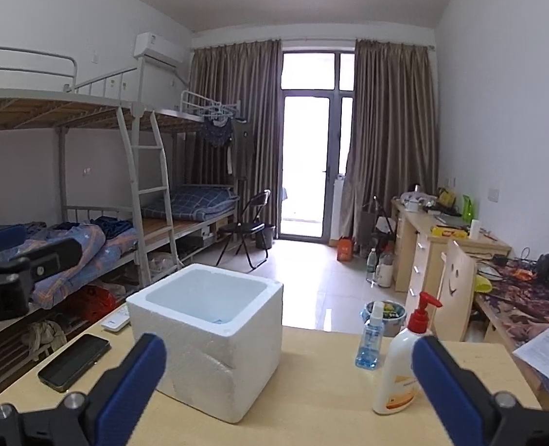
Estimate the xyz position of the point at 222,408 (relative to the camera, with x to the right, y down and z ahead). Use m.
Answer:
(-0.073, 0.245, 0.338)

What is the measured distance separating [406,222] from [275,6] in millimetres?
3036

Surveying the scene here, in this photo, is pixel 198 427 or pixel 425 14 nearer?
pixel 198 427

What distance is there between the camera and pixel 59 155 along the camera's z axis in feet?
6.92

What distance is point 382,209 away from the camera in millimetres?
3132

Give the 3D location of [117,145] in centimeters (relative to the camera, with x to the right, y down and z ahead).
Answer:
(-171.1, -87.4, 286.4)

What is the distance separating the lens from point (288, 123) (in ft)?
12.50

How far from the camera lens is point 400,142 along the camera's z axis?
10.803 feet

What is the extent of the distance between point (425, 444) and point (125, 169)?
3.47 m

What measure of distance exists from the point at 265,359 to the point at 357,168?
11.029ft

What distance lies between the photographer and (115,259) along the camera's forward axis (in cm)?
170.6

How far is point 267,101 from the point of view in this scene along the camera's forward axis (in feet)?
12.04

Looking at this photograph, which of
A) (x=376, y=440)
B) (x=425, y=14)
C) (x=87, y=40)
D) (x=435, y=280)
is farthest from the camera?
(x=425, y=14)

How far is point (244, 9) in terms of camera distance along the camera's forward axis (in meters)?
3.12

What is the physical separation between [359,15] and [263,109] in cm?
181.9

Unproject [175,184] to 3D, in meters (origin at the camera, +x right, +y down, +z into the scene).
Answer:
(-1.377, -0.552, 3.998)

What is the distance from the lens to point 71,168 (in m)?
2.30

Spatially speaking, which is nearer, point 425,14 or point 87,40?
point 87,40

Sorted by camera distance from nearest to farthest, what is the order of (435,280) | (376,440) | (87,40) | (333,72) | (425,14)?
(376,440), (435,280), (87,40), (425,14), (333,72)

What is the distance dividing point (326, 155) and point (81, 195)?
290.6 centimetres

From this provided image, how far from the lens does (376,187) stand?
3449mm

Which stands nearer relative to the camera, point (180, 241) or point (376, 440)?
point (376, 440)

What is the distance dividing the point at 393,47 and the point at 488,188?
2389 mm
